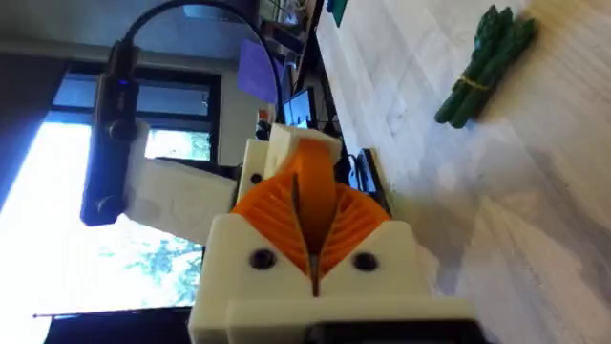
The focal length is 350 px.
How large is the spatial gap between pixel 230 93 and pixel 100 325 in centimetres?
216.6

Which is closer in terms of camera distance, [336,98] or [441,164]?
[441,164]

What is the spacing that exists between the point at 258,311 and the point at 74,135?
3047 mm

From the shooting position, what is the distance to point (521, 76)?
0.821ft

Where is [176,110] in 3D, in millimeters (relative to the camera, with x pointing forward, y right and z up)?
(3192, -1218, 515)

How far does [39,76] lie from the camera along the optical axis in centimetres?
265.5

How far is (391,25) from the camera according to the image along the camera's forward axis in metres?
0.454

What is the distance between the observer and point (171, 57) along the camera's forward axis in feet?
10.598

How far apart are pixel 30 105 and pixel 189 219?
2989mm

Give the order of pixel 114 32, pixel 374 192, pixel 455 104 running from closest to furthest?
pixel 455 104 → pixel 374 192 → pixel 114 32

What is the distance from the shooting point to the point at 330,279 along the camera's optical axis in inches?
4.84

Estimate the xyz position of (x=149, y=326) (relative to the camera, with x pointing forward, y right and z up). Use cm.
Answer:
(173.8, -79.8, -79.7)

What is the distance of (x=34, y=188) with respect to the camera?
235.0 cm

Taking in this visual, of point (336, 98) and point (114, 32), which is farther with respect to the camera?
point (114, 32)

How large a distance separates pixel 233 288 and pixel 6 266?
9.049 feet

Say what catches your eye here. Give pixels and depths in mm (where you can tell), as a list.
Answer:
- vegetable [482, 62]: 262 mm
- white holder [272, 152]

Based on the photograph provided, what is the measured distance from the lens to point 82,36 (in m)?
2.866

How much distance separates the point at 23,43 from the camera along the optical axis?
108.50 inches
